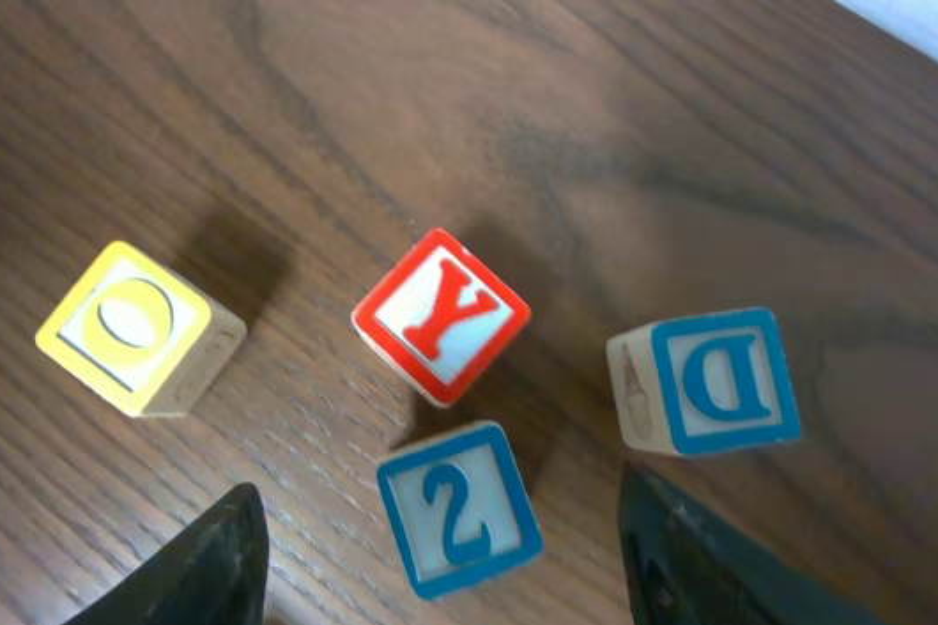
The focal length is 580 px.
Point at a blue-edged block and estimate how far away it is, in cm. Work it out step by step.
Position in the image: (453, 489)
Edge pixels: (434, 440), (483, 580)
Apparent size = sqrt((483 - 434)**2 + (580 - 440)**2) = 148 px
True size ~ 3.1 cm
Distance = focal length * true size / apparent size = 580 * 3.1 / 148 = 12.1 cm
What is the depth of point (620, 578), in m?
0.149
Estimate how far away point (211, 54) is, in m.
0.169
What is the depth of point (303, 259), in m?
0.160
